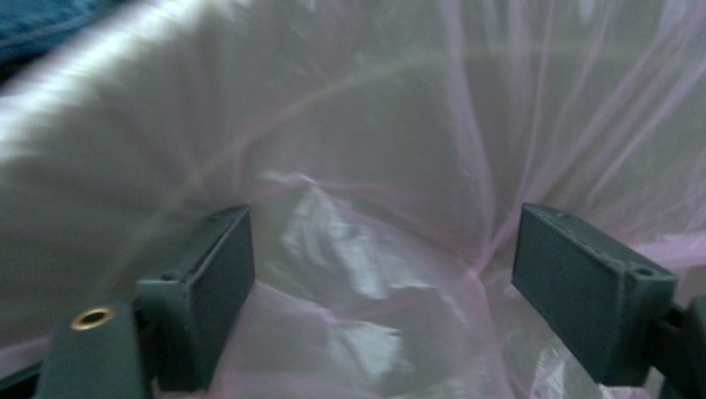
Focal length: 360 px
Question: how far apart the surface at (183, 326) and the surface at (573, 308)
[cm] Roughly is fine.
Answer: roughly 8 cm

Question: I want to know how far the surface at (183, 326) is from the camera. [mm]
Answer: Estimated at 66 mm.

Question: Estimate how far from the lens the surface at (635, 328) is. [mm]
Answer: The surface at (635, 328) sits about 68 mm away.

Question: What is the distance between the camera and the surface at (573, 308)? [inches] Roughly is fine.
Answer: Its depth is about 3 in.

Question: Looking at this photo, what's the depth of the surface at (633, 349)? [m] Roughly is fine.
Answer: The surface at (633, 349) sits about 0.07 m away.

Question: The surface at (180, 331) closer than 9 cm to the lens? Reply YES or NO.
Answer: YES.

